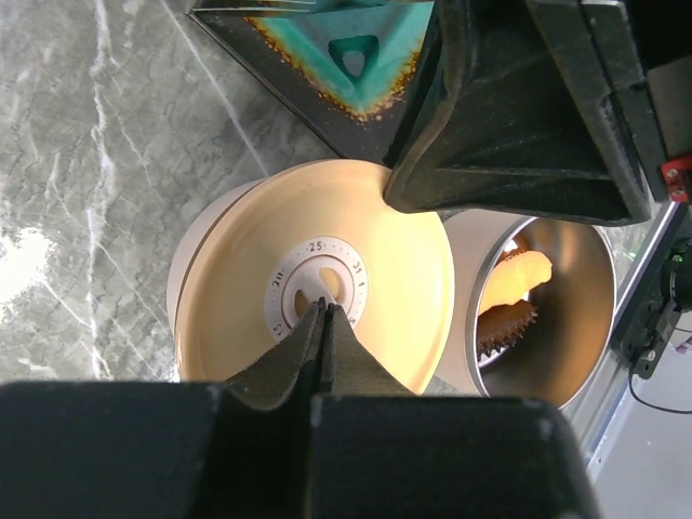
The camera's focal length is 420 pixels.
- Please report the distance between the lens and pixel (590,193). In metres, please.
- around 0.113 m
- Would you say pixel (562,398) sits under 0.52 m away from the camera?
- yes
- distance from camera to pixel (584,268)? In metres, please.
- around 0.257 m
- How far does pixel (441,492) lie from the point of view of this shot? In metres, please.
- around 0.029 m
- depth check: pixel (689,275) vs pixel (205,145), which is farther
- pixel (689,275)
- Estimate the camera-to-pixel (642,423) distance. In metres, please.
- around 0.408 m
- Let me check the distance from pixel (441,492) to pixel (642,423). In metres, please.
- around 0.494 m
